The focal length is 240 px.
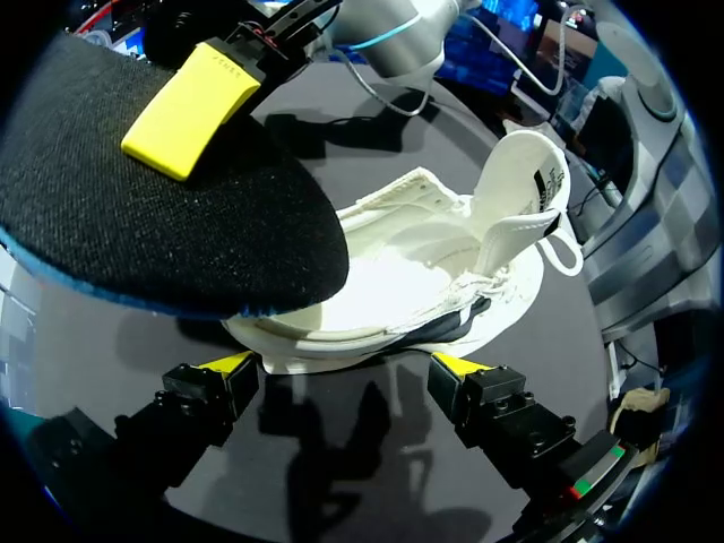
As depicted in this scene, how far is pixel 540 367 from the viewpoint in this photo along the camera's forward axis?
193 millimetres

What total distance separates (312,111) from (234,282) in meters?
0.439

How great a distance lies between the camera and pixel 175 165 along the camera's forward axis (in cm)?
4.0

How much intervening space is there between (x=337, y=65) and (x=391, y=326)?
33.38 inches

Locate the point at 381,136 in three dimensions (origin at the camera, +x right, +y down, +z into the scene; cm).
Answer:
(4.4, -21.9, 34.5)

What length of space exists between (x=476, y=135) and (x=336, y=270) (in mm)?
522

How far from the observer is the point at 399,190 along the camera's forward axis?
0.401 feet

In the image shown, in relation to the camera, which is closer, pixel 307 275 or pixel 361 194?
pixel 307 275

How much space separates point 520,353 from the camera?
199mm

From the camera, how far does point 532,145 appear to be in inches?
3.01

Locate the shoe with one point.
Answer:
(430, 273)

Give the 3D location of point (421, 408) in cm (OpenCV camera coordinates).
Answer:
(5.6, 11.5, 17.0)

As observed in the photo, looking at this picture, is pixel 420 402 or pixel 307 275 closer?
pixel 307 275

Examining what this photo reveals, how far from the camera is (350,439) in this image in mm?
153

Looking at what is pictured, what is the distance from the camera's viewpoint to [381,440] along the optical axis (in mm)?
155

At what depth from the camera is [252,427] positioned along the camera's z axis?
0.147 meters

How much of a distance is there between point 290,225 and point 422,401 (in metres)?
0.176

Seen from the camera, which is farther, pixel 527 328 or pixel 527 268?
pixel 527 328
